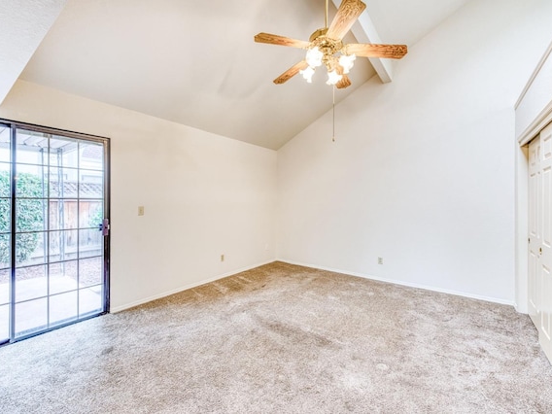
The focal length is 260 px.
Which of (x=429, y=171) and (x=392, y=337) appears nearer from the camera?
(x=392, y=337)

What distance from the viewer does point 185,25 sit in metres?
2.45

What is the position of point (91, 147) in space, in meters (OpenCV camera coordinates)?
(-2.14, -0.69, 2.98)

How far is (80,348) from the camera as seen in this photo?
2.36 m

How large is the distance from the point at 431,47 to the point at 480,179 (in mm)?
2066

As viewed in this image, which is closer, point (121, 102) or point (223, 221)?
point (121, 102)

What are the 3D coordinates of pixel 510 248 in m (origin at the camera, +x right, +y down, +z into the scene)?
(3.00, 0.53, 3.25)

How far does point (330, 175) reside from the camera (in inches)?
189

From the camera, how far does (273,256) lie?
562 centimetres

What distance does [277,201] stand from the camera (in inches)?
222

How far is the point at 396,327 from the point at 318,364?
112 centimetres

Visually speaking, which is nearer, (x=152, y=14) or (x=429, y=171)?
(x=152, y=14)

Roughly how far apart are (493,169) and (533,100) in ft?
3.54

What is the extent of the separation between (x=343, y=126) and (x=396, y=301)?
119 inches

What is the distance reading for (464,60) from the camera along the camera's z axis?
3543mm

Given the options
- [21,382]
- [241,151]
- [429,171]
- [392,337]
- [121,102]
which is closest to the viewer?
[21,382]

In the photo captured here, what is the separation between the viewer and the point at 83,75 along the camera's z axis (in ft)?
8.36

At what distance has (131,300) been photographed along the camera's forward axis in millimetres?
3265

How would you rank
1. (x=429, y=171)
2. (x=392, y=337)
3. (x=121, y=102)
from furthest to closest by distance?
(x=429, y=171)
(x=121, y=102)
(x=392, y=337)

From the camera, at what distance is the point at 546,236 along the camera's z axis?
2.28m

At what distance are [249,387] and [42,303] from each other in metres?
2.43

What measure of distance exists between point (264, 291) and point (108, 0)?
3587 mm

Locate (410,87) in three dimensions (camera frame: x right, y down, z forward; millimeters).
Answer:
(2090, -1845, 3955)
